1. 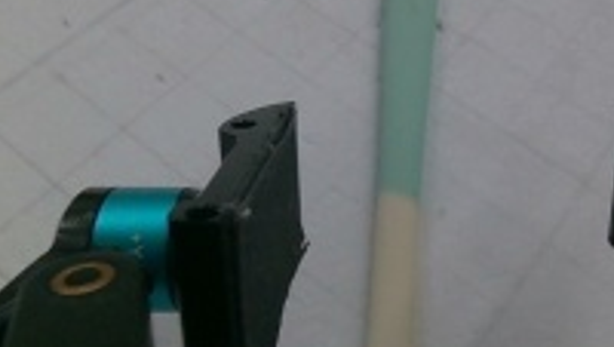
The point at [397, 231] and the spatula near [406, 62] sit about 4.8 cm from each other.
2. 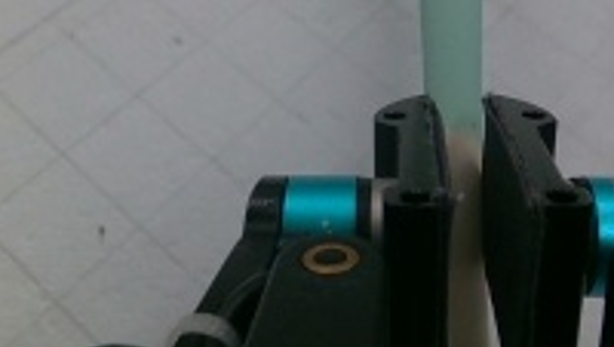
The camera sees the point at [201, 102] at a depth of 15.0 cm.
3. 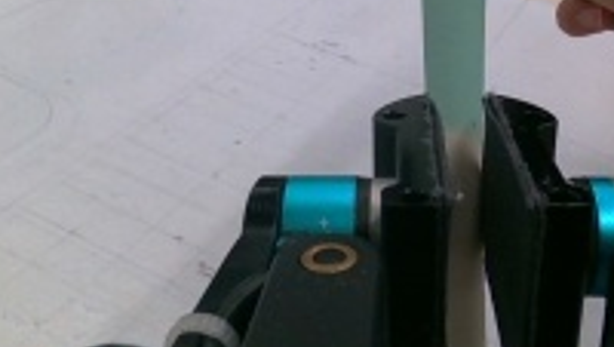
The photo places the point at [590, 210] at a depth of 7.4 cm.
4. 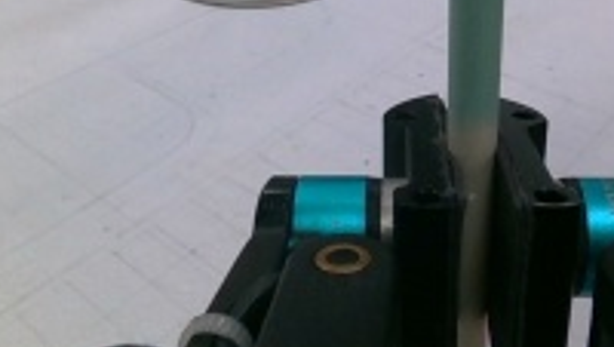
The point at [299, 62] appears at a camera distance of 38.2 cm.
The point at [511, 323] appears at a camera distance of 8.3 cm.
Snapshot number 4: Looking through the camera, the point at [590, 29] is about 39.9 cm away.
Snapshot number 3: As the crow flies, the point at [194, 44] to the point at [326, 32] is 8.6 cm.
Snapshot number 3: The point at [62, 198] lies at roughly 29.1 cm from the camera.
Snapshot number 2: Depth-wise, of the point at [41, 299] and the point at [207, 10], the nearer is the point at [41, 299].
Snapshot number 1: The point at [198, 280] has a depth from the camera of 7.5 cm.
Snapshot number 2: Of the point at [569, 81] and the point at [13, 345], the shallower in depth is the point at [13, 345].
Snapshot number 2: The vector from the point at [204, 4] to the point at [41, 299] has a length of 7.5 cm.
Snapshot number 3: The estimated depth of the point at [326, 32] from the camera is 43.2 cm.
